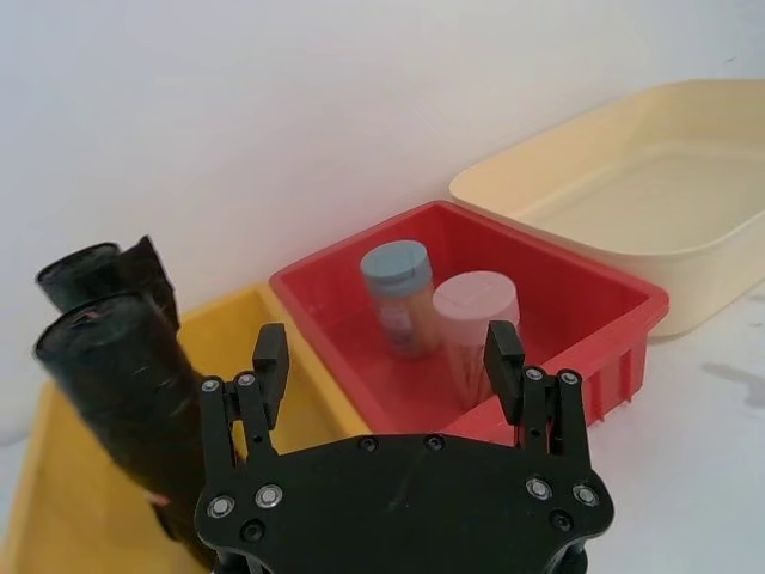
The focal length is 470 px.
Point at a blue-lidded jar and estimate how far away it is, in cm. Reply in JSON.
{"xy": [397, 269], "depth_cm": 33.1}
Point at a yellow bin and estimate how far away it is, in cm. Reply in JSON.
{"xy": [80, 519], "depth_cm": 28.0}
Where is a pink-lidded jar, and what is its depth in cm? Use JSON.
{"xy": [476, 298], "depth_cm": 27.8}
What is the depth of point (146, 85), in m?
0.351
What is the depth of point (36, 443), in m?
0.288
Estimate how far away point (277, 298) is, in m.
0.368
